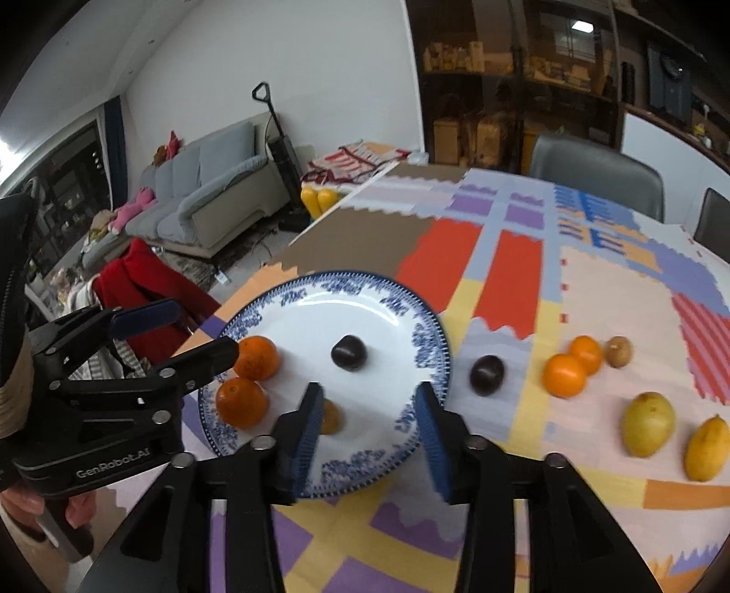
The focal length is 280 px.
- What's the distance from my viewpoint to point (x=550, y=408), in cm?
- About 17.5 cm
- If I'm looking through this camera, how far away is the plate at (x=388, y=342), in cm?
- About 23.7 cm
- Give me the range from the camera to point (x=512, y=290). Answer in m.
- About 0.266 m
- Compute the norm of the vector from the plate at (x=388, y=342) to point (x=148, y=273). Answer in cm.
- About 42.7 cm
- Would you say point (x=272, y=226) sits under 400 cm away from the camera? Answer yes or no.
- Yes
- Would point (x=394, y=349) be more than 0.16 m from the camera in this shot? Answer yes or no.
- Yes
